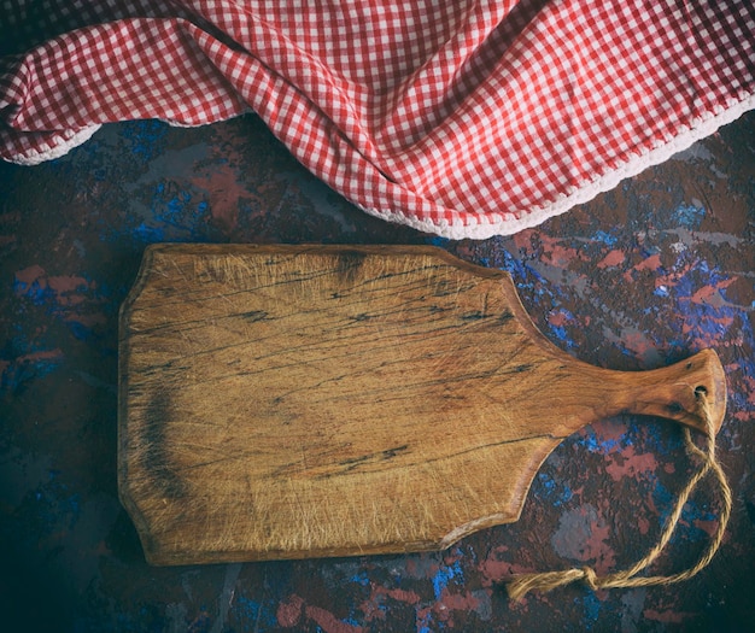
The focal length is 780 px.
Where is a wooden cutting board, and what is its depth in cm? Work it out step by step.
Location: (345, 399)
Opposite edges: (118, 414), (721, 390)
Size in the image = √((721 − 118)² + (414 − 390)²) = 603 px
Actual size ≈ 37.6 cm
Distance from the camera = focal length × actual size ÷ size in the image = 780 × 37.6 ÷ 603 = 48.6 cm
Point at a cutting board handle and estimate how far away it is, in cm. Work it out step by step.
Location: (663, 391)
Opposite edges: (583, 392), (725, 391)
Size in the image = √((725 − 583)² + (392 − 391)²) = 142 px
Actual size ≈ 9.1 cm
Distance from the camera = focal length × actual size ÷ size in the image = 780 × 9.1 ÷ 142 = 50.0 cm
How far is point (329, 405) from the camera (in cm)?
48.5
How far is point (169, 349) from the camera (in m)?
0.479
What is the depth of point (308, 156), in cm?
48.4
